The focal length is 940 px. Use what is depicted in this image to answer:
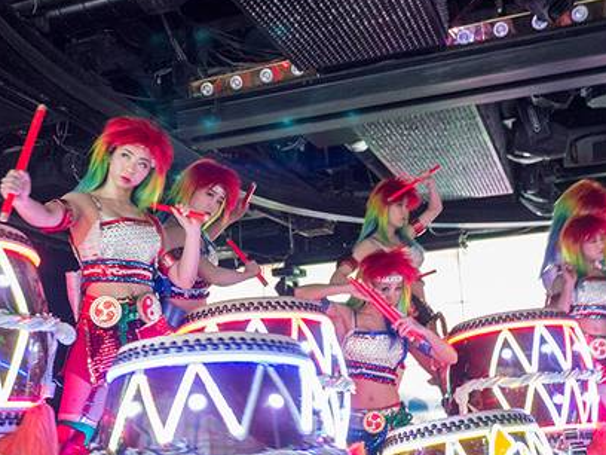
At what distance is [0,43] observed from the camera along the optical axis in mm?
3839

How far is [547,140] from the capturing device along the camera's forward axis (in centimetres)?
665

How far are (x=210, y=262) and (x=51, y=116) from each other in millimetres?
1891

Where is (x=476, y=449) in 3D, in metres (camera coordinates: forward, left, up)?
(2.56, -0.47, -0.61)

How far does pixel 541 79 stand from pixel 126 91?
251cm

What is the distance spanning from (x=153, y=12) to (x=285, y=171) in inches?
114

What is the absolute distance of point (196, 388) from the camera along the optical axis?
6.60 feet

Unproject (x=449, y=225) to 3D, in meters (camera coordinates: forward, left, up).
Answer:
(7.98, -1.23, 0.02)

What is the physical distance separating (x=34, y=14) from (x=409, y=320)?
90.1 inches

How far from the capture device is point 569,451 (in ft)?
10.5

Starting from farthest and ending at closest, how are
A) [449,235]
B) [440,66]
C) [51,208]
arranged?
[449,235] → [440,66] → [51,208]

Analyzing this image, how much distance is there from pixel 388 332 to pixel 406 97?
1264 mm

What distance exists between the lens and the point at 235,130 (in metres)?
5.40

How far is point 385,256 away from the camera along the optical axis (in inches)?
174

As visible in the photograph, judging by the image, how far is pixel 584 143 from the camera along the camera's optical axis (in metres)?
6.76

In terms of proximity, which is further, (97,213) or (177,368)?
(97,213)

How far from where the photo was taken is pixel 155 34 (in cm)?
527

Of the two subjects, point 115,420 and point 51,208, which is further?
point 51,208

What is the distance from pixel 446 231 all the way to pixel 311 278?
1.47m

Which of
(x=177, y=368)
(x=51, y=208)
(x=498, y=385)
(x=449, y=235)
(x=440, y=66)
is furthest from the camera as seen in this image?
(x=449, y=235)

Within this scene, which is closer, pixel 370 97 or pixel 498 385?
pixel 498 385

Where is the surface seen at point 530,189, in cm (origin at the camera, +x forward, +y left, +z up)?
(745, -178, 29)

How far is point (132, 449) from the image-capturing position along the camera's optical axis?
6.58 ft
